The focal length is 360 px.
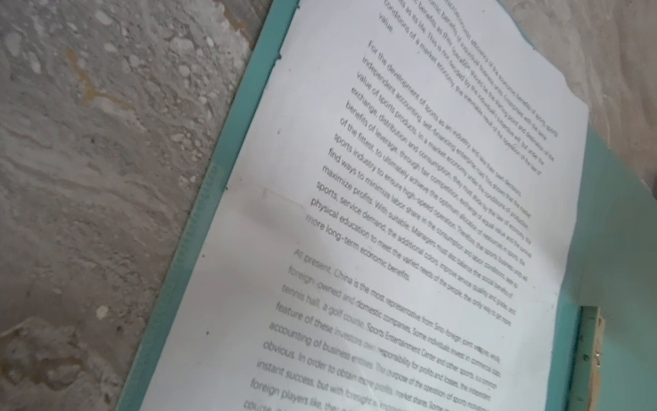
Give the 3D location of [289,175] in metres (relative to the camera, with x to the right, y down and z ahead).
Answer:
(-0.015, -0.010, 0.129)

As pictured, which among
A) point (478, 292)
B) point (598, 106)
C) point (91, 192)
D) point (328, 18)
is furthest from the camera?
point (598, 106)

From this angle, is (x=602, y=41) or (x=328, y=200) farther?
(x=602, y=41)

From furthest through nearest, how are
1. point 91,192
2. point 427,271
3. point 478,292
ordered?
point 478,292, point 427,271, point 91,192

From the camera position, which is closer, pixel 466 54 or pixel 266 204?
pixel 266 204

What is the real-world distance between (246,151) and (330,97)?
41 millimetres

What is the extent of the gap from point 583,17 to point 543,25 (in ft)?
0.184

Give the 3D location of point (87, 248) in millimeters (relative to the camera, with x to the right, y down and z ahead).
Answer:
(-66, 11, 88)

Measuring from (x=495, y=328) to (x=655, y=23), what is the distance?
1.050 ft

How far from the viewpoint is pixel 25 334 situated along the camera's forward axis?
0.253ft

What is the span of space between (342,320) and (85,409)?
0.090 metres

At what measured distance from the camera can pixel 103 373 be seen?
0.286 ft

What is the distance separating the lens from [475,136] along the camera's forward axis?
0.199 m

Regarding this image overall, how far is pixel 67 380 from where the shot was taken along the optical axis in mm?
82

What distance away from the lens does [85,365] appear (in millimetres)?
85

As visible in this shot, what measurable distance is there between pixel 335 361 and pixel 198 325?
0.057 metres

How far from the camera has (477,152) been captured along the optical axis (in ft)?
0.652

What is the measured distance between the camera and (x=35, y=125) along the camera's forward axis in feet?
0.272

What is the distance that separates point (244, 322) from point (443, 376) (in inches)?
4.25

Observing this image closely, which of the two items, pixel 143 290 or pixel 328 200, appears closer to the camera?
pixel 143 290

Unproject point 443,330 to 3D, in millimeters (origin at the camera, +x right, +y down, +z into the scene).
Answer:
(52, 56, 177)

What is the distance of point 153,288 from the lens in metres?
0.097

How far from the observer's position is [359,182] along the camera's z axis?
0.150 m
